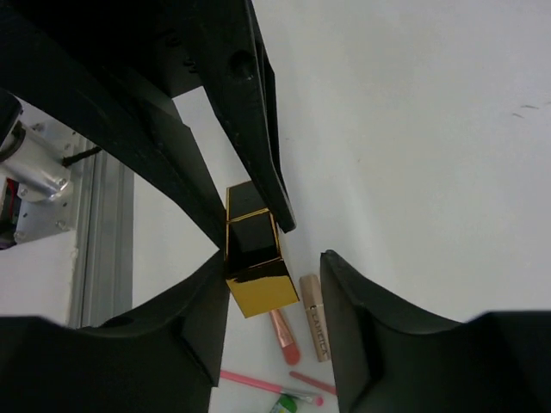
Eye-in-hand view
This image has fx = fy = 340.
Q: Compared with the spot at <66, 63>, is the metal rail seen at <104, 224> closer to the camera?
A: nope
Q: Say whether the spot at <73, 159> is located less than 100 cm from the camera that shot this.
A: yep
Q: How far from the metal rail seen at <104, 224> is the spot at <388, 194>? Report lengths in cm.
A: About 35.0 cm apart.
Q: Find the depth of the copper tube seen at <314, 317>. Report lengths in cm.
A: The depth is 31.7 cm.
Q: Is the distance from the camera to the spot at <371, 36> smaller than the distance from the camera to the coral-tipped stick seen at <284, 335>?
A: nope
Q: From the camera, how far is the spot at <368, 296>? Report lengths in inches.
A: I'd estimate 3.7 in.
